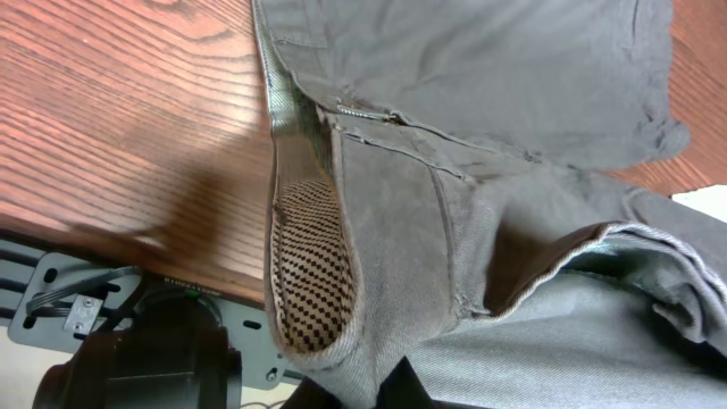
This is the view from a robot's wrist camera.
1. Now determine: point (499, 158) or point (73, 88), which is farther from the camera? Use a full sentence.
As for point (499, 158) and point (73, 88), the farther away is point (499, 158).
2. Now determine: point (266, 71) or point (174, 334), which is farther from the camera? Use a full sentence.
As for point (266, 71) and point (174, 334), the farther away is point (266, 71).
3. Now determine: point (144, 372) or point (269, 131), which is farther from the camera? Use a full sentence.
As for point (144, 372) and point (269, 131), the farther away is point (269, 131).
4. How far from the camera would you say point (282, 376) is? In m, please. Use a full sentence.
Relative to the camera, point (282, 376) sits at a depth of 0.338 m.
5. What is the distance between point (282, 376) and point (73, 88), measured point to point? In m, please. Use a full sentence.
A string stretched from point (282, 376) to point (73, 88) would measure 0.286 m.
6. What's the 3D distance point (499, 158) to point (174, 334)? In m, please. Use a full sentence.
Measured in 3D, the distance from point (499, 158) to point (174, 334) is 0.323 m.
